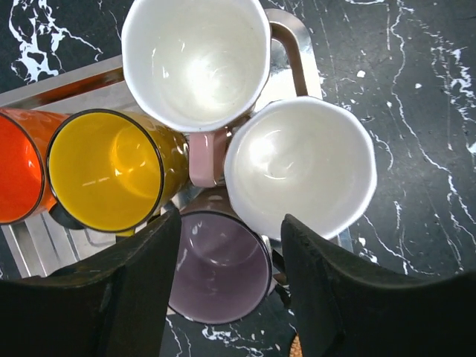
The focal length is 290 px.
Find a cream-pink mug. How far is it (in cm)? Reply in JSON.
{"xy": [195, 59], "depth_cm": 22.7}
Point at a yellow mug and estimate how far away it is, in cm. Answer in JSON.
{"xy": [104, 171], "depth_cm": 26.0}
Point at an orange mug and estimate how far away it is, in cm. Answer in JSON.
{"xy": [15, 168], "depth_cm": 26.2}
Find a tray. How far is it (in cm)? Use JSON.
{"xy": [59, 77], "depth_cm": 27.0}
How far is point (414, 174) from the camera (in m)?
0.261
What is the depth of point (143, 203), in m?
0.264
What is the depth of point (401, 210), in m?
0.268
